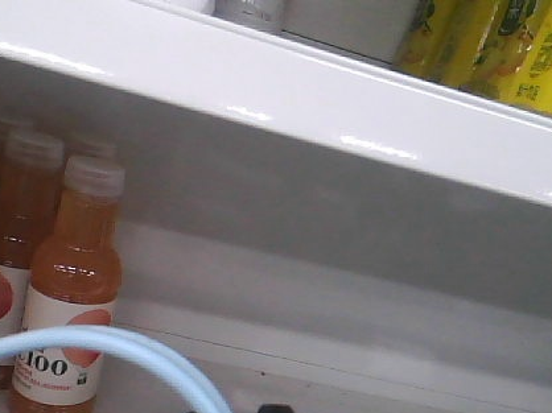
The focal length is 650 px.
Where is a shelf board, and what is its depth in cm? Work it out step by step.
Location: (159, 52)
Opposite edges: (253, 125), (277, 37)
Span in pixels = √((277 - 253)² + (125 - 37)²) = 91 px
Real span ≈ 3.1 cm
Depth = focal length · real span / span in pixels = 650 · 3.1 / 91 = 22.1 cm
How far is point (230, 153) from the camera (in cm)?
60.4
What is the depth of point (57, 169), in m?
0.500
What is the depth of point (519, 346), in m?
0.696
